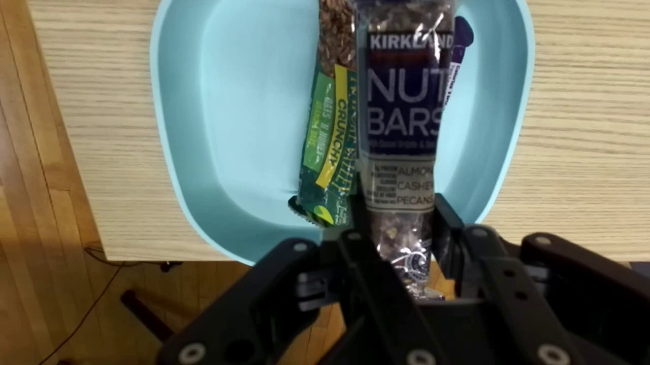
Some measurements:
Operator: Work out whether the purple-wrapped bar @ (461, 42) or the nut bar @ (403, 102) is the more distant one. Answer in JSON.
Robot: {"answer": "purple-wrapped bar"}
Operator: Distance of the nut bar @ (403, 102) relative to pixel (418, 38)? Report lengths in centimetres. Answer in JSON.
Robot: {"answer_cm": 2.2}
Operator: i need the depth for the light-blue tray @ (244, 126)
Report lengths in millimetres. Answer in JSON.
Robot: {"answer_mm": 214}
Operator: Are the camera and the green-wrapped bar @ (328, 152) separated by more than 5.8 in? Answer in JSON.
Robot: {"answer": true}
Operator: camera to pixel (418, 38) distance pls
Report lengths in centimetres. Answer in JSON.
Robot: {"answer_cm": 12.7}
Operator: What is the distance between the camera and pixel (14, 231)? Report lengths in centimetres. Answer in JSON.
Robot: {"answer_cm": 115.4}
